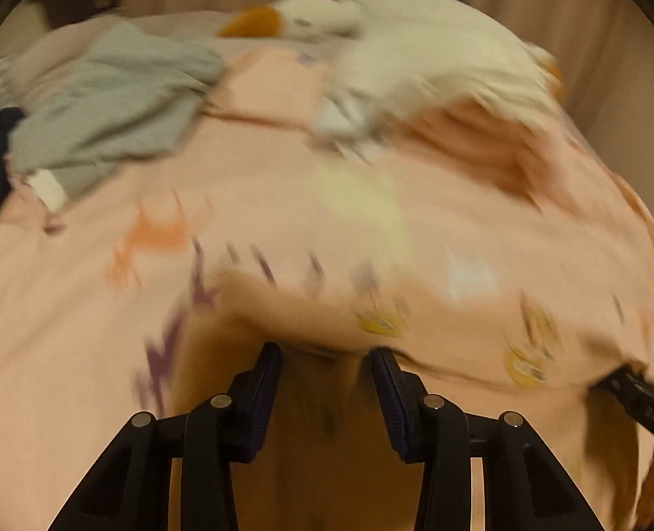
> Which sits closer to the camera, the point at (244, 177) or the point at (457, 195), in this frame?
the point at (244, 177)
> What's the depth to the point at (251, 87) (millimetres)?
251 millimetres
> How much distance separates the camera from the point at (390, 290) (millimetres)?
160 millimetres
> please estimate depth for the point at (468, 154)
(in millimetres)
249 millimetres
